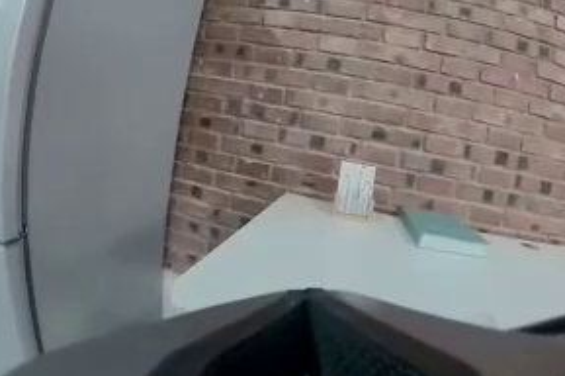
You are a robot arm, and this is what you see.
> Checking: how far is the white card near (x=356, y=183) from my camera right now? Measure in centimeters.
73.5cm from the camera.
